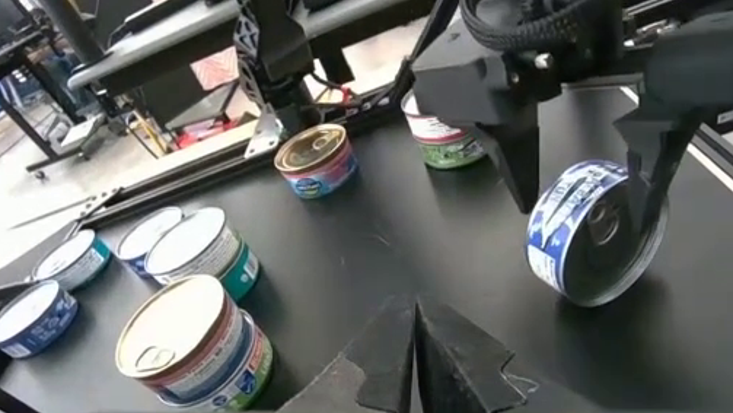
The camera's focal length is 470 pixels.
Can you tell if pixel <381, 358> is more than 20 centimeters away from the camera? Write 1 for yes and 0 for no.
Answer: 0
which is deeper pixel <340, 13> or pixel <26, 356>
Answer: pixel <340, 13>
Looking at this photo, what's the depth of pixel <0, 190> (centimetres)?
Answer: approx. 418.7 centimeters
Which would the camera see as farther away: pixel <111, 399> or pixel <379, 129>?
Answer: pixel <379, 129>
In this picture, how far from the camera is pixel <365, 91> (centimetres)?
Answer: approx. 67.1 centimeters
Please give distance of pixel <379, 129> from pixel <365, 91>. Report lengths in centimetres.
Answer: approx. 10.2 centimeters
